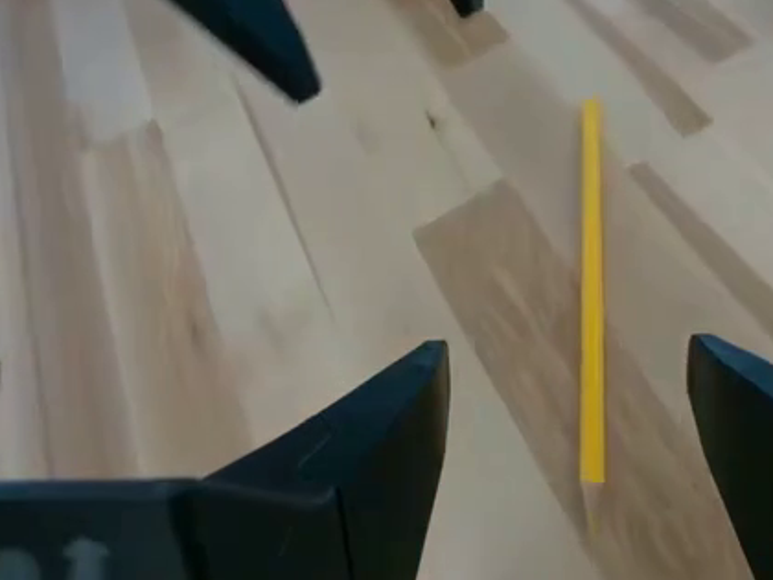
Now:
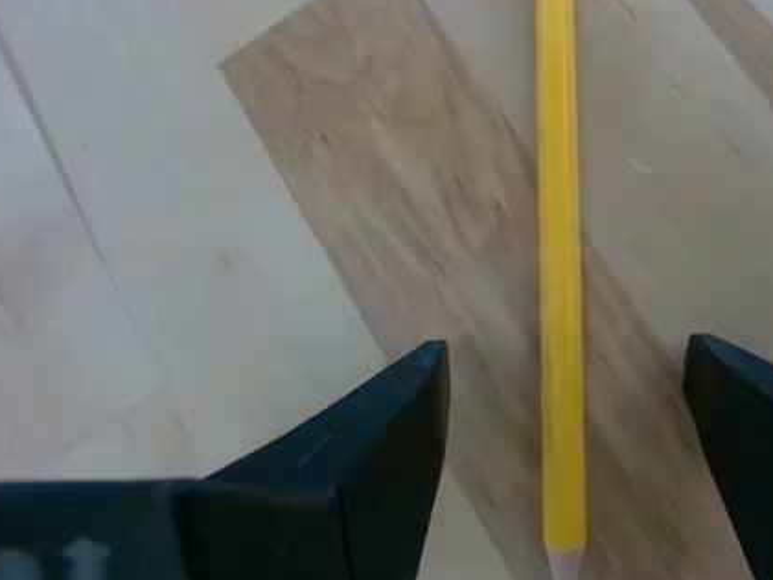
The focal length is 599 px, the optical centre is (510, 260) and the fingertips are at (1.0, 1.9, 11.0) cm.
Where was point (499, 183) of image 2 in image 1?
[560, 295]
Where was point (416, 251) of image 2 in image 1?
[514, 329]
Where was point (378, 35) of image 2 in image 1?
[498, 220]
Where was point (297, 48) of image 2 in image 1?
[455, 225]
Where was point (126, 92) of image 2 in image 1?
[359, 243]
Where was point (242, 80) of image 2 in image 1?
[423, 240]
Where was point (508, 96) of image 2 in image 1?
[566, 250]
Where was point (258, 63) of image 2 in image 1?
[434, 232]
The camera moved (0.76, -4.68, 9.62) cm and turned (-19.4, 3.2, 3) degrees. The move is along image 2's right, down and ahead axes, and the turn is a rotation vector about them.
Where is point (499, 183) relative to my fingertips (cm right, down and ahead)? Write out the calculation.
In image 1: (560, 295)
Lens distortion: small
With the camera's turn undone = (560, 295) rotated by (19.4, -3.2, -3) degrees = (524, 86)
Disparity in y = 86 - 183 = -97 px
Pixels from centre = 86 - 260 = -174 px
Depth = (focal length * move down - pixels from centre * move ahead) / disparity = (599 * (-4.68) - (-174) * 9.62) / (-97) = (-2803.32 - (-1673.88)) / (-97) = -1129.44 / (-97) = 11.6 cm
Right of the camera = (x - centre x) * depth / focal length = (499 - 510) * 11.6 / 599 = -0.2 cm
Down from the camera = (y - centre y) * depth / focal length = (183 - 260) * 11.6 / 599 = -1.5 cm
From the fingertips = (right, down, depth) - fingertips = (-0.2, -1.5, 11.6) - (1.0, 1.9, 11.0) = (-1.2, -3.4, 0.6) cm
If I closed now, would that point be between the fingertips? no
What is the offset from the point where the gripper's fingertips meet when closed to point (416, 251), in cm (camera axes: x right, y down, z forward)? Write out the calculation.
In image 1: (514, 329)
Lens distortion: small
With the camera's turn undone = (514, 329) rotated by (19.4, -3.2, -3) degrees = (478, 124)
Disparity in y = 124 - 251 = -127 px
Pixels from centre = 124 - 260 = -136 px
Depth = (focal length * move down - pixels from centre * move ahead) / disparity = (599 * (-4.68) - (-136) * 9.62) / (-127) = (-2803.32 - (-1308.32)) / (-127) = -1495 / (-127) = 11.8 cm
Right of the camera = (x - centre x) * depth / focal length = (416 - 510) * 11.8 / 599 = -1.9 cm
Down from the camera = (y - centre y) * depth / focal length = (251 - 260) * 11.8 / 599 = -0.2 cm
From the fingertips = (right, down, depth) - fingertips = (-1.9, -0.2, 11.8) - (1.0, 1.9, 11.0) = (-2.9, -2.1, 0.8) cm
If I closed now, would that point be between the fingertips? maybe
